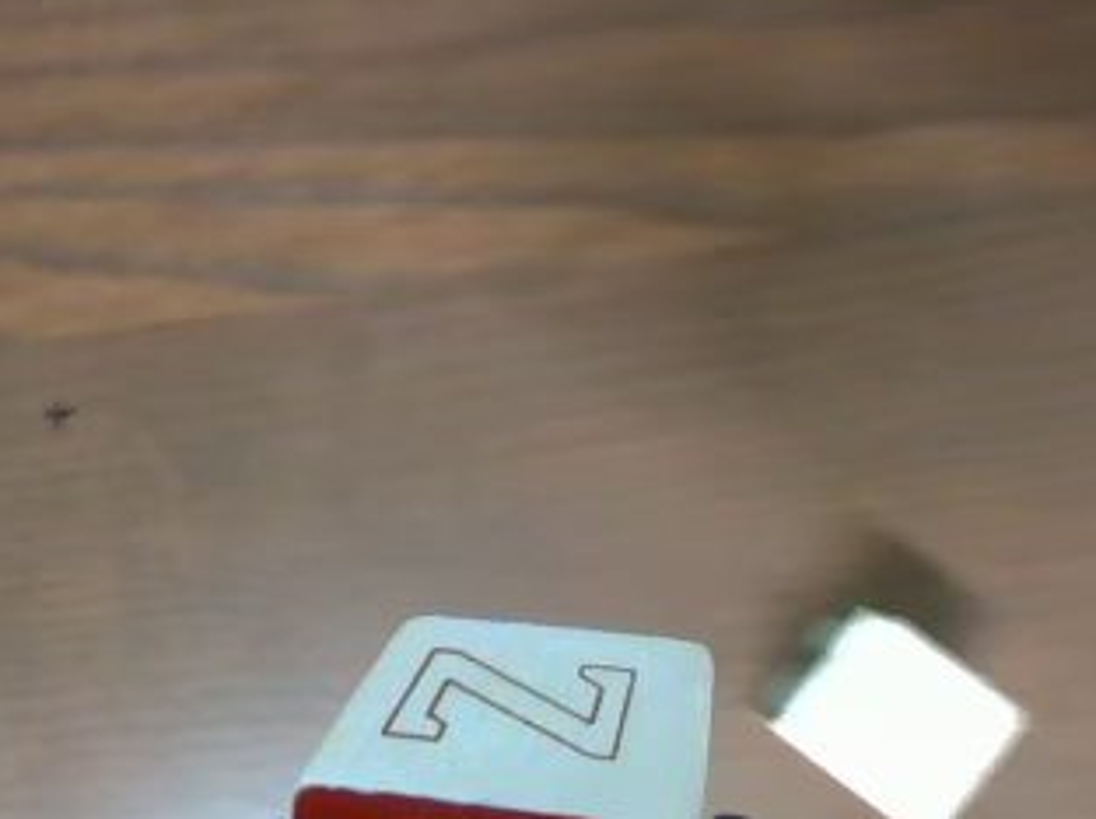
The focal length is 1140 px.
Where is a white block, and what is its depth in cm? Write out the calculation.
Position in the image: (898, 722)
Endpoints: (821, 662), (983, 784)
Span in the image = sqrt((983 - 821)^2 + (784 - 662)^2) = 203 px
Actual span ≈ 3.7 cm
Depth = focal length * actual span / span in the image = 1140 * 3.7 / 203 = 20.8 cm
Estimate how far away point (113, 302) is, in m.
0.253
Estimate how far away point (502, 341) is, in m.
0.249
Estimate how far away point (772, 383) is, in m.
0.245
